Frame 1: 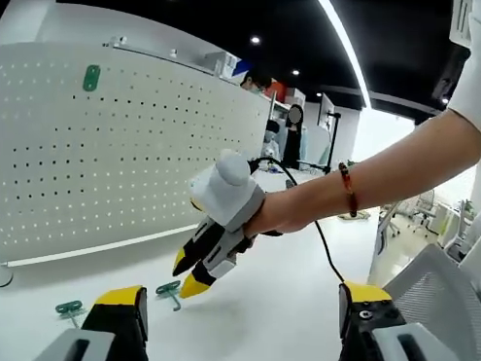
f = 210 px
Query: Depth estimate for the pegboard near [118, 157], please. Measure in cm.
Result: 31.6 cm
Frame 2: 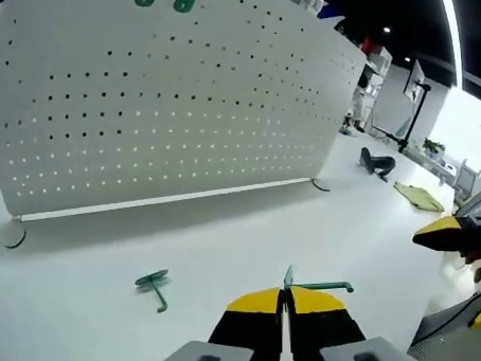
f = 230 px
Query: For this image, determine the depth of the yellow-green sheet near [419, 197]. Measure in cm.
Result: 70.4 cm
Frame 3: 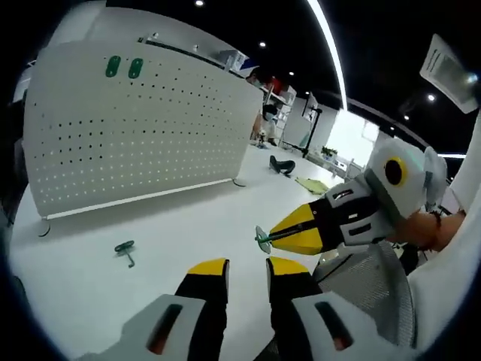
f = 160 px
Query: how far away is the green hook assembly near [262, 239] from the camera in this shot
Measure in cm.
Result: 14.6 cm
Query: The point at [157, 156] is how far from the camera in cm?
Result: 34.7 cm
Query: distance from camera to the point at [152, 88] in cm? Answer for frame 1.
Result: 32.6 cm
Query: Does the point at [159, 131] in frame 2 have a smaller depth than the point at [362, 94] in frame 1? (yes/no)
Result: yes
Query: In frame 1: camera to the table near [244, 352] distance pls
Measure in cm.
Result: 19.1 cm
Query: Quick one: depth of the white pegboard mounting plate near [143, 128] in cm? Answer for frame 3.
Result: 28.2 cm
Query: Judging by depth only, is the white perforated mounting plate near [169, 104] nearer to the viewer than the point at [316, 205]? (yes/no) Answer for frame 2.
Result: yes
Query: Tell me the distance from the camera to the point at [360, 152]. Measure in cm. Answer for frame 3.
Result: 440.4 cm
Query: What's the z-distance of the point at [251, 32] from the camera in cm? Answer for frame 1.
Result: 299.0 cm
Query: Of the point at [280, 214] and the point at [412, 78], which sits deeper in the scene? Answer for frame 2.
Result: the point at [412, 78]
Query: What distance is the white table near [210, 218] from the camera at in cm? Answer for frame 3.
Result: 39.3 cm
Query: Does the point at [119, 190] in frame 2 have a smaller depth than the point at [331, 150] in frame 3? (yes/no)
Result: yes
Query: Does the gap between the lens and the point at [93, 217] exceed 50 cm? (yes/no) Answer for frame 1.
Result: no
